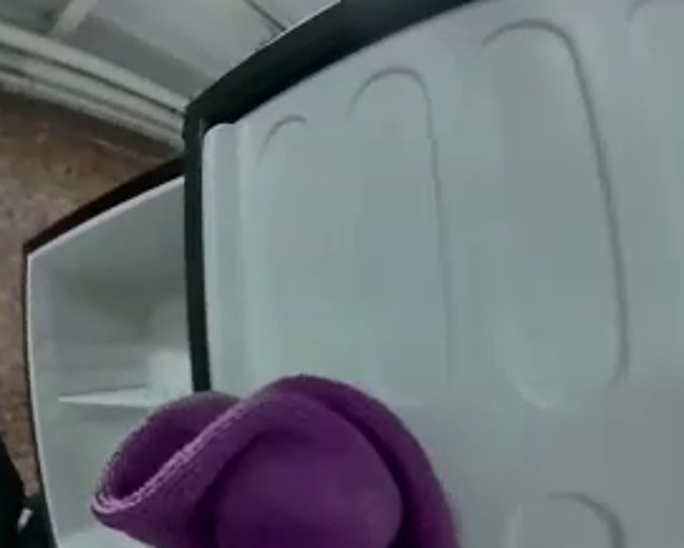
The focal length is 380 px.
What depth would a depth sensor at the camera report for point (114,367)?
50.9 cm
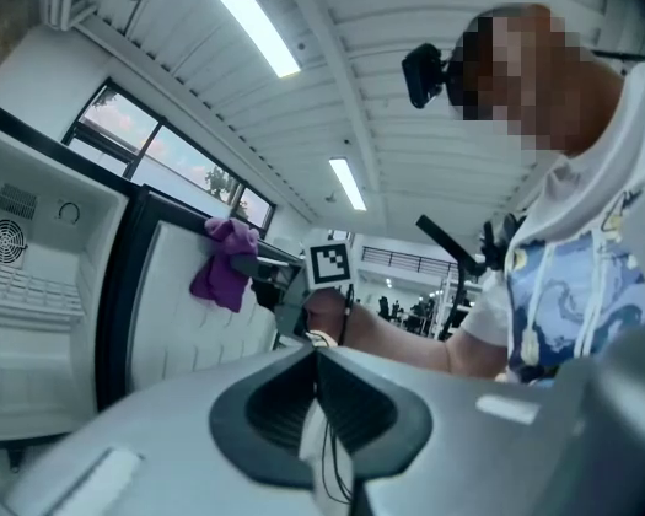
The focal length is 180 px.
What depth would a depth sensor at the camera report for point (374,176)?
215.7 cm
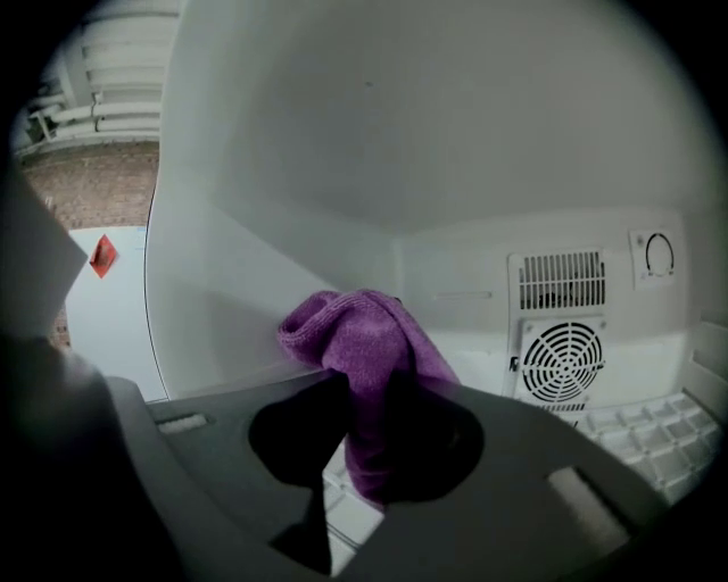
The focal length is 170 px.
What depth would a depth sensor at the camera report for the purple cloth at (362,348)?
8.6 cm
